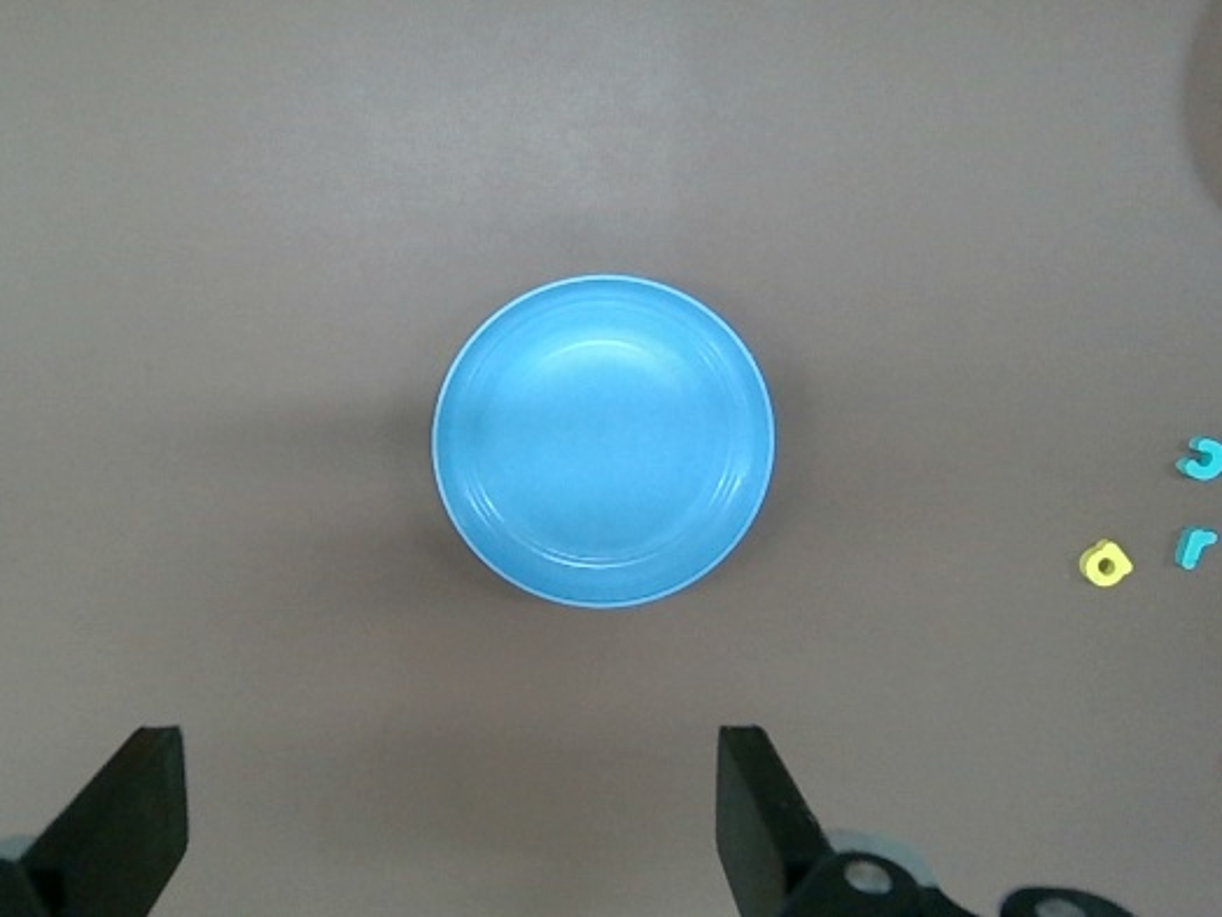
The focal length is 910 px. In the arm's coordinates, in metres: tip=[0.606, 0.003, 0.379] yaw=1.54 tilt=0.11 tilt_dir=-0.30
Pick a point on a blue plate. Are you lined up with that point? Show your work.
Blue plate: pixel (605, 411)
Spot straight below the gripper: (512, 382)
Offset right in the picture ≈ 0.055 m
Offset up in the picture ≈ -0.019 m
Picture right, in the arm's axes = (cos(yaw), sin(yaw)) = (cos(1.54), sin(1.54)) = (0.031, 1.000)
Picture up, in the arm's axes = (-sin(yaw), cos(yaw)) = (-1.000, 0.031)
Move = offset right · picture right + offset up · picture up = 0.055 · (0.031, 1.000) + (-0.019) · (-1.000, 0.031) = (0.021, 0.054) m
Goal = tip + move = (0.606, 0.003) + (0.021, 0.054) = (0.627, 0.057) m
Length of the move = √(0.021² + 0.054²) = 0.058 m
Lined up (within 0.02 m)? 0.058 ≥ 0.02, so no
